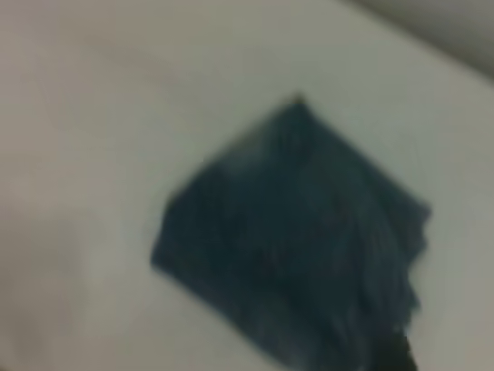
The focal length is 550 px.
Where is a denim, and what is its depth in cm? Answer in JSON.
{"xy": [289, 235], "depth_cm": 59.1}
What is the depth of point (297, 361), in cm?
55.1
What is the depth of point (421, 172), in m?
0.620
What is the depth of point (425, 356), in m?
0.105
